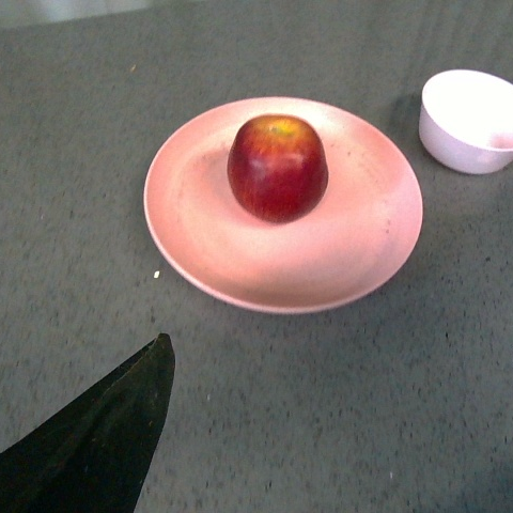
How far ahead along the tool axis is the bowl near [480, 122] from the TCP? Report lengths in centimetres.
39.3 centimetres
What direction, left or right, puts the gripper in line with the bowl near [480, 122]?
Right
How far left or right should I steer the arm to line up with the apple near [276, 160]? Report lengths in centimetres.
Left by 2.7 centimetres
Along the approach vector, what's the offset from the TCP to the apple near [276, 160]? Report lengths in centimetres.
21.5 centimetres
